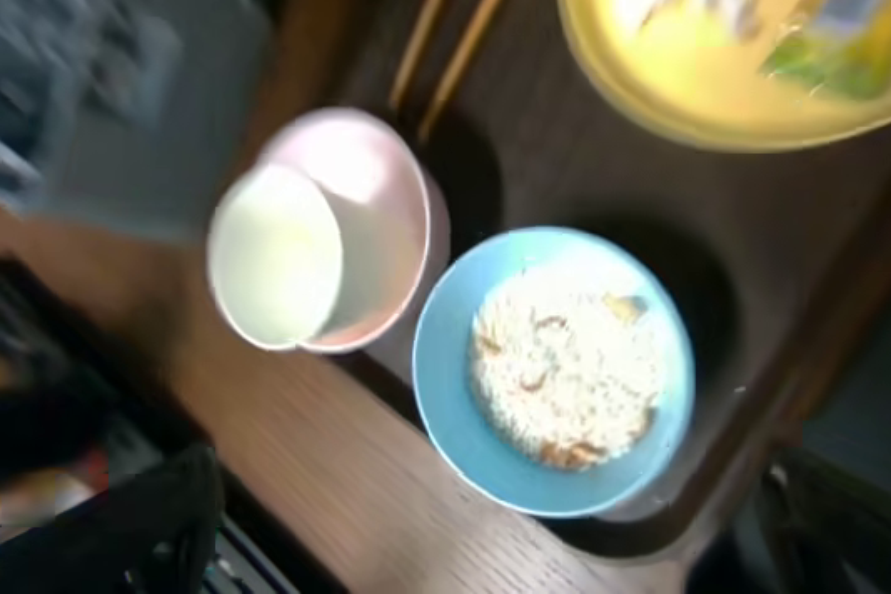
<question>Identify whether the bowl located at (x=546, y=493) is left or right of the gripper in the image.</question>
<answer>right</answer>
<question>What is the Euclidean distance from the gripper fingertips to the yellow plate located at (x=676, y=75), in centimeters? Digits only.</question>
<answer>21.9</answer>
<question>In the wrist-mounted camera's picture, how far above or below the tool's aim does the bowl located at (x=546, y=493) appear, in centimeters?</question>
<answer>10.5 down</answer>
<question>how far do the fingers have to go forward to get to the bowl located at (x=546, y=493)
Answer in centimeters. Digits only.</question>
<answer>10.5</answer>
